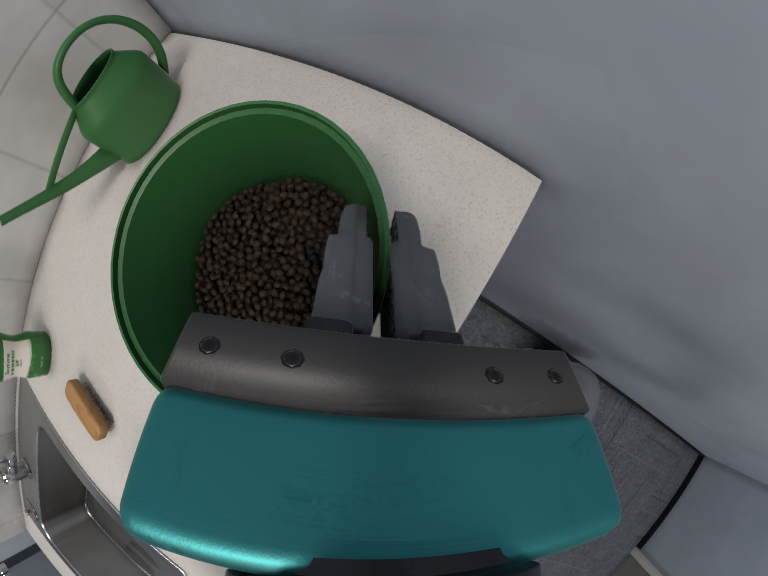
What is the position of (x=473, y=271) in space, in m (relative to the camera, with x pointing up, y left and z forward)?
(0.015, -0.081, 0.282)

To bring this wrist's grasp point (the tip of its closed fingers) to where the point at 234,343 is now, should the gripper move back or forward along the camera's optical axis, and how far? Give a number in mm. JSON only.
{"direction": "back", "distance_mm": 91}

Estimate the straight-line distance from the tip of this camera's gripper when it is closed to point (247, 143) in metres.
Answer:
0.09

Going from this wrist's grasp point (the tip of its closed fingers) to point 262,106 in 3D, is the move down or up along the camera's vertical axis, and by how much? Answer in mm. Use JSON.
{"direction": "up", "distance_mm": 62}

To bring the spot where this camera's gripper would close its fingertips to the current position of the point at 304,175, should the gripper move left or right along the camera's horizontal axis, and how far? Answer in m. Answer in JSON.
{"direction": "left", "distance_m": 0.047}

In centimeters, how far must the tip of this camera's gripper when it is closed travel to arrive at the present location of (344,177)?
3.9

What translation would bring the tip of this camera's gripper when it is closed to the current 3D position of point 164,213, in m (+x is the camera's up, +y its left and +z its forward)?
(0.019, 0.128, 0.008)

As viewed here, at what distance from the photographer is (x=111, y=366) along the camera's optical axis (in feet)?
1.00

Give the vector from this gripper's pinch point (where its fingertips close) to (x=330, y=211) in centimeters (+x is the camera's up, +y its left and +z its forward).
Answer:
(2.3, 3.0, 4.7)

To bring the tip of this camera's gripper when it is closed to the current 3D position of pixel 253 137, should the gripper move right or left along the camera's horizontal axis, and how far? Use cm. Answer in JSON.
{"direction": "left", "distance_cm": 6.8}

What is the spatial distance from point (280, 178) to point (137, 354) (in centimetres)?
14.2

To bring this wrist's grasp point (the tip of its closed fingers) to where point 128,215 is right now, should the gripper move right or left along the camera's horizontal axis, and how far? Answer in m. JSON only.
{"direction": "left", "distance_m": 0.137}

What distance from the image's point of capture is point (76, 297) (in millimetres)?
317

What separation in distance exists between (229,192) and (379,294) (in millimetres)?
143

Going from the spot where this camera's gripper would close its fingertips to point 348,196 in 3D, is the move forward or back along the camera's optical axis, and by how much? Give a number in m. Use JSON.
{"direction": "forward", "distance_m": 0.035}

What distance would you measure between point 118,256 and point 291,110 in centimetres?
12.2

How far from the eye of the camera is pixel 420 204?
28.9cm

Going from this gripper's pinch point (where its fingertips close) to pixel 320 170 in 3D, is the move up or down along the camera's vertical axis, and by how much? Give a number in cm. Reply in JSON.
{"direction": "up", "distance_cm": 4.3}

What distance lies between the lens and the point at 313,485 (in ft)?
0.14

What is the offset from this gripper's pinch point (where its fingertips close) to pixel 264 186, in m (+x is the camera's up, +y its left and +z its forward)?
(0.044, 0.078, 0.051)
